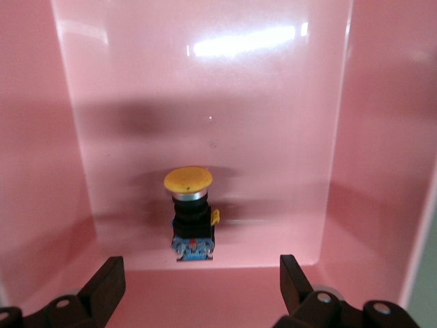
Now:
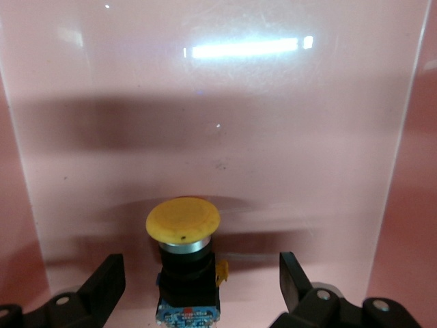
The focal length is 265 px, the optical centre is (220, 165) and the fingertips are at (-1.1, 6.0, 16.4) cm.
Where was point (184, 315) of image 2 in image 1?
[190, 245]
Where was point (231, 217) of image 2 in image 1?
[221, 180]
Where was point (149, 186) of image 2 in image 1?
[165, 160]
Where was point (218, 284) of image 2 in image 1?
[212, 224]
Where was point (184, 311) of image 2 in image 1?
[190, 242]
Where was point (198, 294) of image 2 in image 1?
[199, 229]
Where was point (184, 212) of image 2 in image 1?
[188, 174]
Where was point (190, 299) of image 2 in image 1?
[194, 233]
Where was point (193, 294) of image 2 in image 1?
[195, 230]
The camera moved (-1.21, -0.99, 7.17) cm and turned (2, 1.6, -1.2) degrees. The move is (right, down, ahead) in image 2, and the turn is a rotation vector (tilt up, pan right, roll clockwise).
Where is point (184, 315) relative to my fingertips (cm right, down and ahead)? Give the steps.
In image 1: (190, 245)
Lens distortion: small
Corrected for the turn = (190, 245) rotated by (-2, -1.6, 1.2) degrees = (180, 255)
Disparity in y = 255 − 315 = -60 px
Pixels from centre = 255 − 165 = 90 px
Depth = (focal length × move down − pixels from centre × move ahead) / disparity = (265 × (-0.99) − 90 × 7.17) / (-60) = (-262.35 − 645.3) / (-60) = -907.65 / (-60) = 15.1 cm
Right of the camera = (x − centre x) × depth / focal length = (184 − 220) × 15.1 / 265 = -2.1 cm
Down from the camera = (y − centre y) × depth / focal length = (315 − 165) × 15.1 / 265 = 8.5 cm
From the fingertips = (right, down, depth) − fingertips = (-2.1, 8.5, 15.1) − (-1.1, 6.0, 16.4) = (-1.0, 2.5, -1.3) cm
Is that point where the fingertips would close? no
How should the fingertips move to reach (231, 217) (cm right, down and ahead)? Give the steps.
In image 1: (221, 180)
Lens distortion: small
Corrected for the turn = (221, 180) rotated by (-2, -1.6, 1.2) degrees = (213, 189)
Disparity in y = 189 − 217 = -28 px
Pixels from centre = 189 − 165 = 24 px
Depth = (focal length × move down − pixels from centre × move ahead) / disparity = (265 × (-0.99) − 24 × 7.17) / (-28) = (-262.35 − 172.08) / (-28) = -434.43 / (-28) = 15.5 cm
Right of the camera = (x − centre x) × depth / focal length = (231 − 220) × 15.5 / 265 = 0.6 cm
Down from the camera = (y − centre y) × depth / focal length = (217 − 165) × 15.5 / 265 = 3.0 cm
From the fingertips = (right, down, depth) − fingertips = (0.6, 3.0, 15.5) − (-1.1, 6.0, 16.4) = (1.7, -3.0, -0.9) cm
Is that point where the fingertips would close? no
